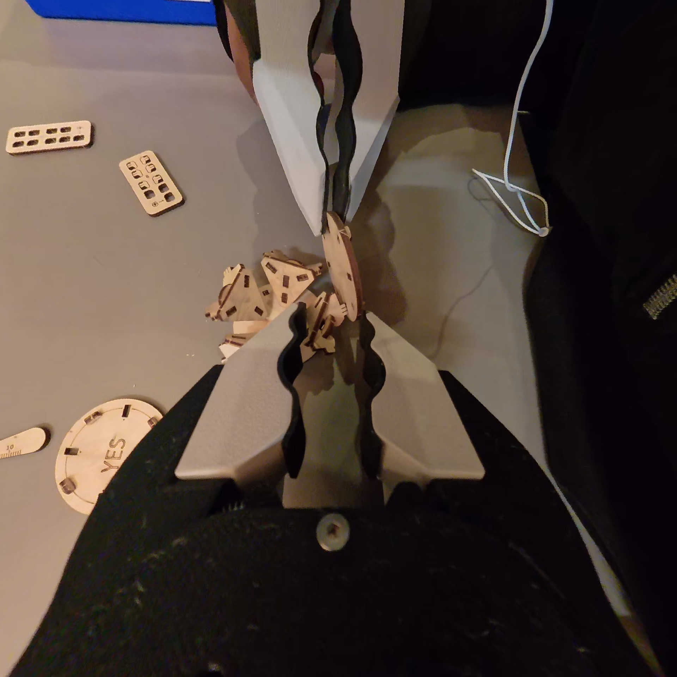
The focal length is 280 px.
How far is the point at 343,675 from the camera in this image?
0.04 m

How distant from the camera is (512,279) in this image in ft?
0.61

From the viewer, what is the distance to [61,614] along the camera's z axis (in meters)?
0.04

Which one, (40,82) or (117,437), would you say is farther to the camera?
(40,82)

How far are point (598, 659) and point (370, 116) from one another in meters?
0.16

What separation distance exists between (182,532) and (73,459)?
0.435 feet

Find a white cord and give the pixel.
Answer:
(520, 197)

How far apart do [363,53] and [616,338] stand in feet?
0.57

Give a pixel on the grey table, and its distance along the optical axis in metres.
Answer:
[110, 293], 0.169 metres

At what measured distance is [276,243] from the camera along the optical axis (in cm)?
18.6

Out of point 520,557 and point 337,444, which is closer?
point 520,557

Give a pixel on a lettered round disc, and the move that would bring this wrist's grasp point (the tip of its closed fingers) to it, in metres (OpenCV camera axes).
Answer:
(99, 454), offset (-0.117, 0.071, -0.014)

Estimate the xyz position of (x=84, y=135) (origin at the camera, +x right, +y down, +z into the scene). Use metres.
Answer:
(-0.182, -0.146, 0.204)

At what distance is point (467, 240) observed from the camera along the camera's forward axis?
19.4cm

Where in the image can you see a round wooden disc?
(340,271)

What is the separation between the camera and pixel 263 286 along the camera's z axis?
15.7cm

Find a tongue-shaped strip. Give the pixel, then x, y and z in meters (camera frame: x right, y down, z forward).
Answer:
[22,443], at (-0.154, 0.051, 0.138)

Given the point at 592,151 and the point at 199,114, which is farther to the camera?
the point at 199,114

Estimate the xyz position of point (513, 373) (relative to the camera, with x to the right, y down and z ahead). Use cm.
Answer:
(10.2, 2.0, 16.5)

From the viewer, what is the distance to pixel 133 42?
0.24 meters

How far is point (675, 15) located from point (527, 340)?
15.0 cm

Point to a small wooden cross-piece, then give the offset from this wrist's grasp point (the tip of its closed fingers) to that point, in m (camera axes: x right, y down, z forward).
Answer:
(320, 331), offset (-0.009, 0.011, -0.011)

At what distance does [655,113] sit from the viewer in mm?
126
